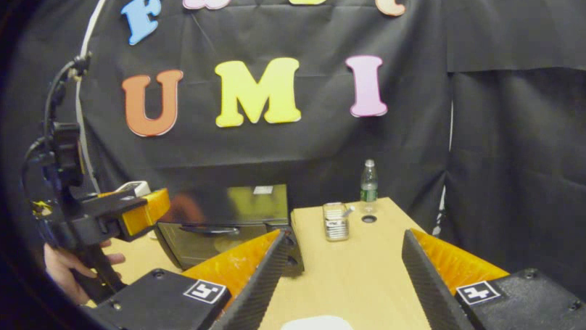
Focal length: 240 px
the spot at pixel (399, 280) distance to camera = 18.2 inches.
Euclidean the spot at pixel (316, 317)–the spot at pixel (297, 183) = 26.7 inches.
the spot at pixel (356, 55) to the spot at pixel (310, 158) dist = 21.9 inches.
